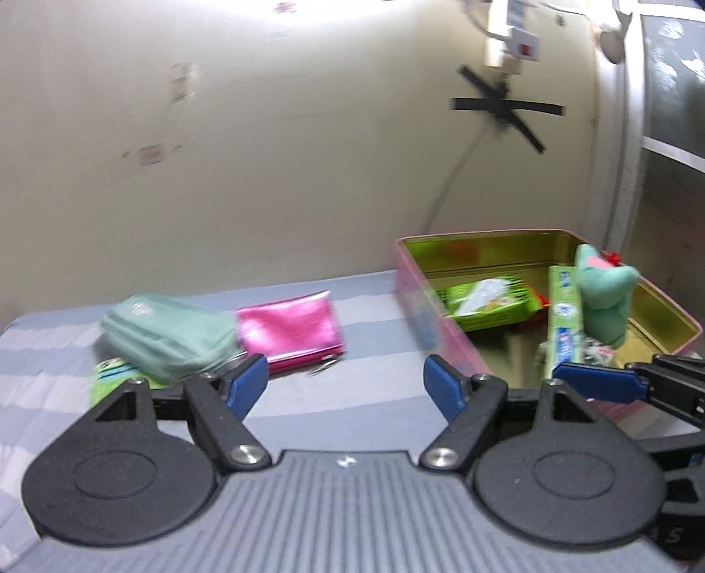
The magenta purse at 297,333 is roughly 9.6 centimeters across.
The magenta purse at 297,333 sits 30.8 centimeters from the camera.
